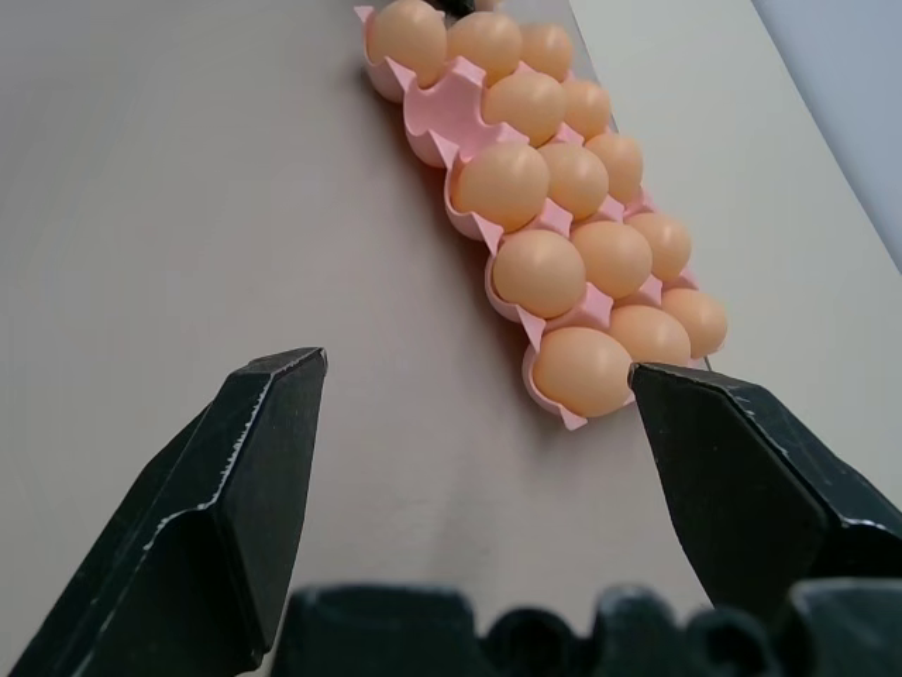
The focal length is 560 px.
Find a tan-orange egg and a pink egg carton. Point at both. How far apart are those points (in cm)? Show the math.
Tan-orange egg: pixel (537, 271), depth ≈ 24.4 cm
Pink egg carton: pixel (446, 127), depth ≈ 28.5 cm
Gap across the image ≈ 8.9 cm
Depth gap = 28.5 − 24.4 = 4.1 cm
Straight-line distance = √(gap across the image² + depth gap²) = √(8.9² + 4.1²) = 9.8 cm
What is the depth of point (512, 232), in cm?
26.3
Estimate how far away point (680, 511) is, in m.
0.09
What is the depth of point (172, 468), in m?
0.06
